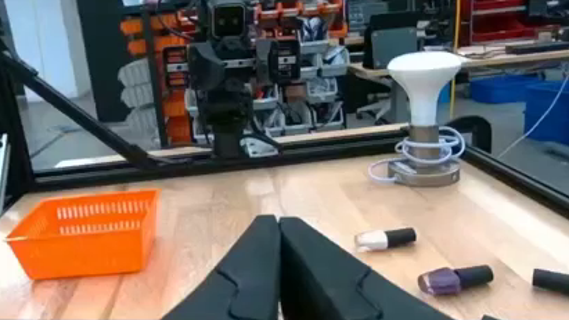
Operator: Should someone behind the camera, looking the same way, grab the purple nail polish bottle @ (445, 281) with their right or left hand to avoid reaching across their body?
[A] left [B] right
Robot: B
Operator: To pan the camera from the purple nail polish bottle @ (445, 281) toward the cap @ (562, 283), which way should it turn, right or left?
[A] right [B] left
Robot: A
